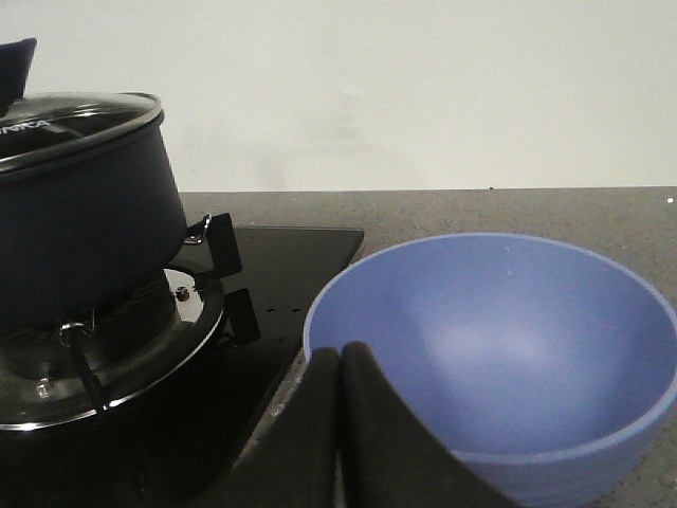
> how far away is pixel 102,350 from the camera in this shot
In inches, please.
The camera is 12.3in from pixel 102,350.
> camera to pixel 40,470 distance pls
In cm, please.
About 26.3cm.
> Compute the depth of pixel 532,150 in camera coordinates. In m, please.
It's roughly 0.497m from the lens.
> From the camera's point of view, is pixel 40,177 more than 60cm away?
no
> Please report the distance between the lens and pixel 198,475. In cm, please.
Its depth is about 24.8cm.
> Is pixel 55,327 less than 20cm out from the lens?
no
